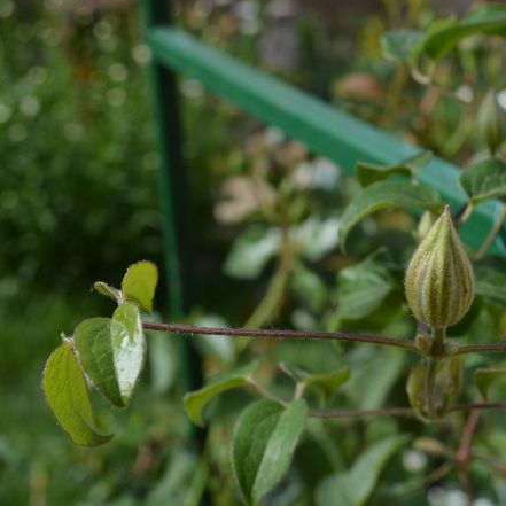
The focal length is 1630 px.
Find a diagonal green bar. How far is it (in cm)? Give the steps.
Pixel: (304, 116)
Opposite edges: (146, 33), (490, 216)
Apparent span = √((490 − 146)² + (216 − 33)²) = 390 px
Physical span ≈ 20.0 cm
Depth = focal length × physical span ÷ apparent span = 1630 × 20.0 ÷ 390 = 83.6 cm
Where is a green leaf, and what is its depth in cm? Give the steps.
Pixel: (70, 397)
Opposite edges: (53, 351), (88, 445)
Apparent span = √((88 − 53)² + (445 − 351)²) = 100 px
Physical span ≈ 3.2 cm
Depth = focal length × physical span ÷ apparent span = 1630 × 3.2 ÷ 100 = 52.2 cm
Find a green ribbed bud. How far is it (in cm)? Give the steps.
Pixel: (440, 277)
Opposite edges: (436, 328), (446, 205)
Apparent span = √((446 − 436)² + (328 − 205)²) = 123 px
Physical span ≈ 4.0 cm
Depth = focal length × physical span ÷ apparent span = 1630 × 4.0 ÷ 123 = 53.0 cm
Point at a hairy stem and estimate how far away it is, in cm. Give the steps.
Pixel: (280, 333)
Opposite edges: (142, 326), (413, 344)
Apparent span = √((413 − 142)² + (344 − 326)²) = 272 px
Physical span ≈ 8.7 cm
Depth = focal length × physical span ÷ apparent span = 1630 × 8.7 ÷ 272 = 52.1 cm
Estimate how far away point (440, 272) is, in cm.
51.9
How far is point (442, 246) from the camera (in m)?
0.515
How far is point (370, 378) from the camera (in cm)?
96.4
